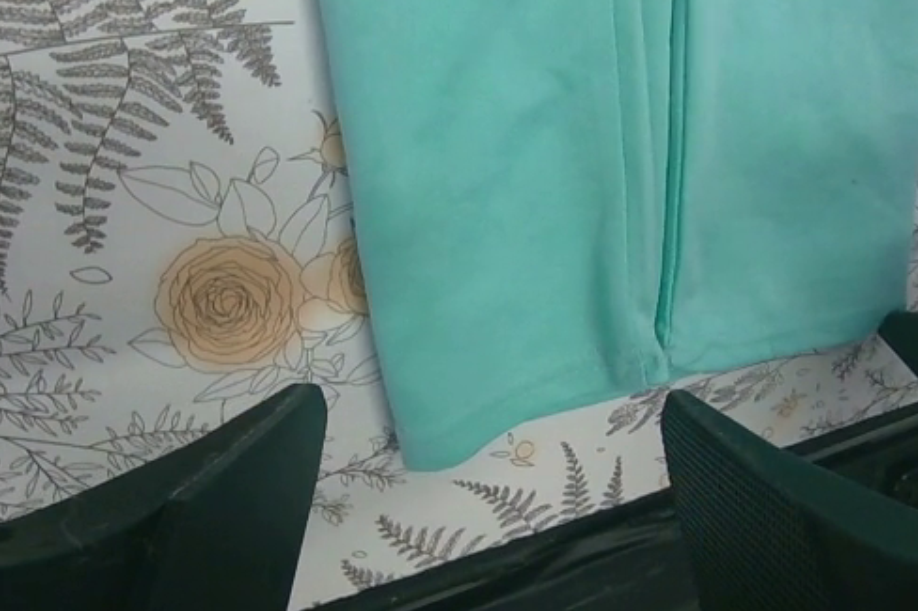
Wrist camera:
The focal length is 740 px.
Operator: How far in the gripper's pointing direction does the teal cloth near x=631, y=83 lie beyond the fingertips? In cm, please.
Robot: About 12.1 centimetres
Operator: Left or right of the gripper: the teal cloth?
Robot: Right
